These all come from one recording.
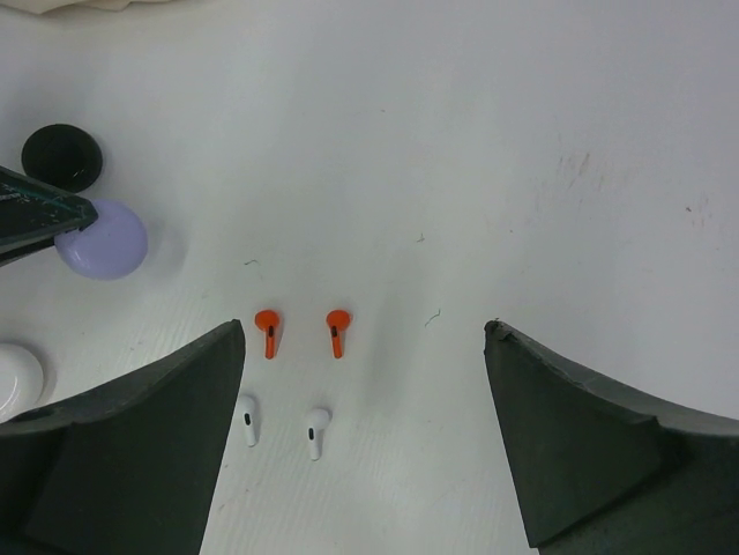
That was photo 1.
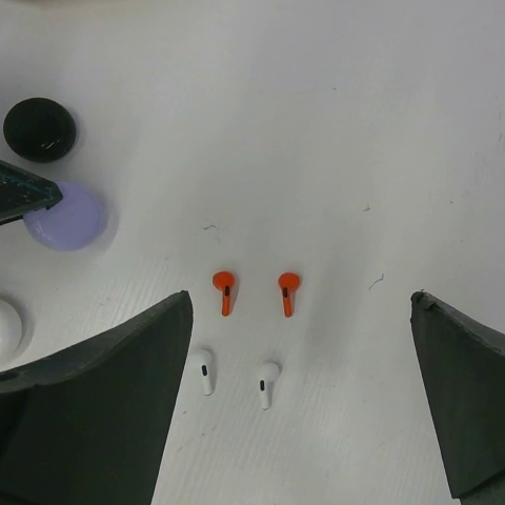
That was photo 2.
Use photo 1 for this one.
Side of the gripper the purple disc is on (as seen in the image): left
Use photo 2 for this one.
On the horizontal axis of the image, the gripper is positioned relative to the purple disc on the right.
